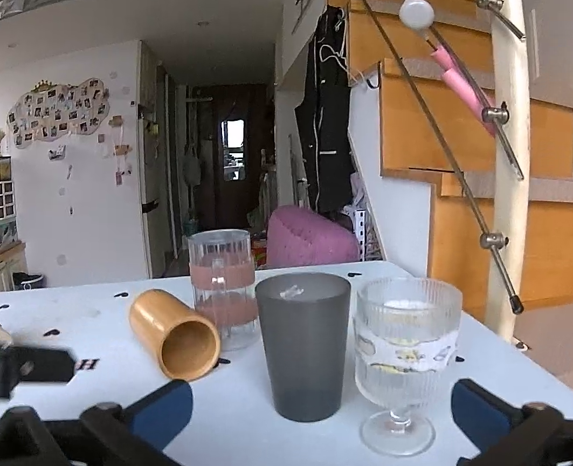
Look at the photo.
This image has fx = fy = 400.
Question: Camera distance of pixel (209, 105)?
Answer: 4.46m from the camera.

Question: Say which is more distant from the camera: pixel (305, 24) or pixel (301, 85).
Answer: Pixel (301, 85), it's more distant.

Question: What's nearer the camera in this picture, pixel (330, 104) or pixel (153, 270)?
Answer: Pixel (330, 104) is nearer.

